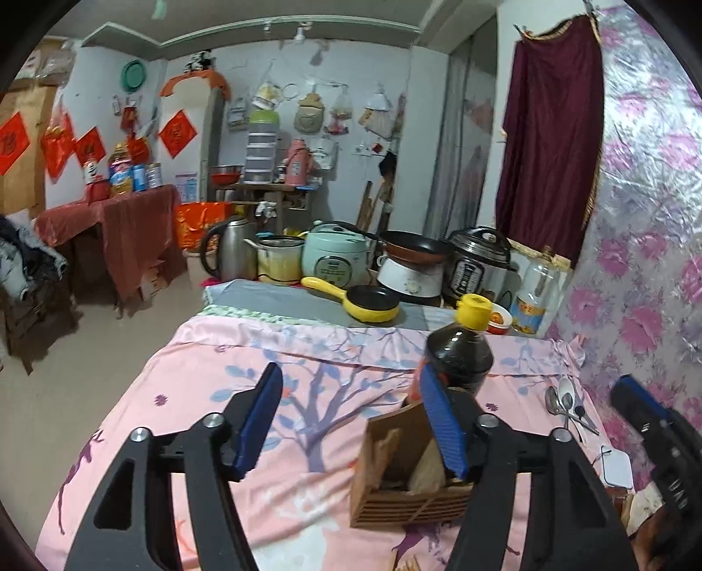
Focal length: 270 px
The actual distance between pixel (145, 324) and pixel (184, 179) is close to 1.3m.
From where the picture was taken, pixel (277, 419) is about 0.4m away.
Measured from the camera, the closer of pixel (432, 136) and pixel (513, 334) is pixel (513, 334).
